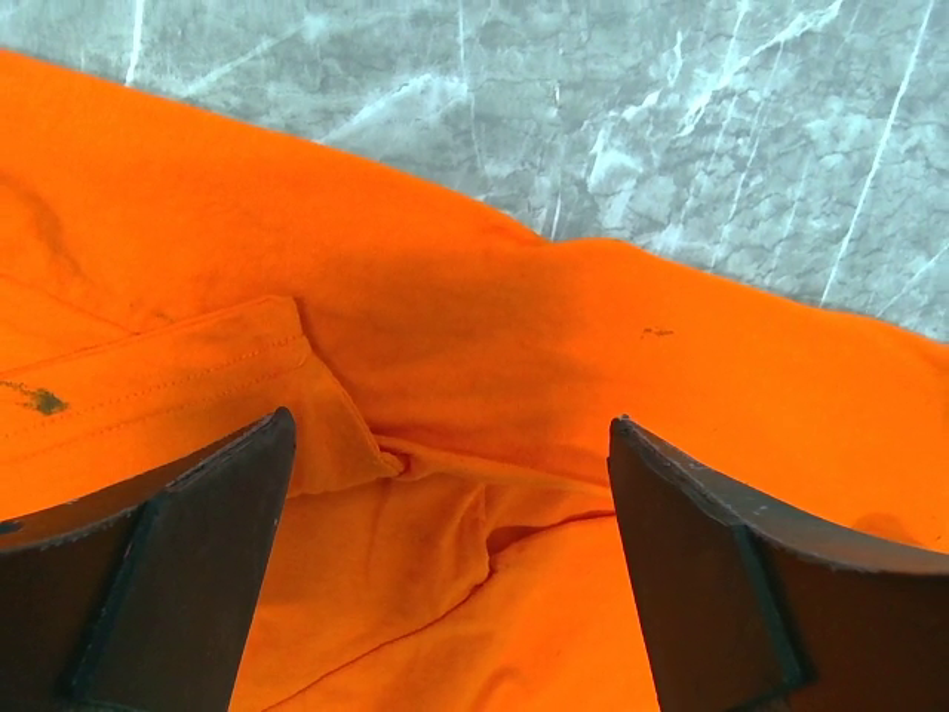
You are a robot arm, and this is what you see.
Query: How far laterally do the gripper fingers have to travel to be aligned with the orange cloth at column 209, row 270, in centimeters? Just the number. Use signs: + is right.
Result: -6.7
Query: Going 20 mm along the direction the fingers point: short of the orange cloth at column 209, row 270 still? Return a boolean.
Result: True
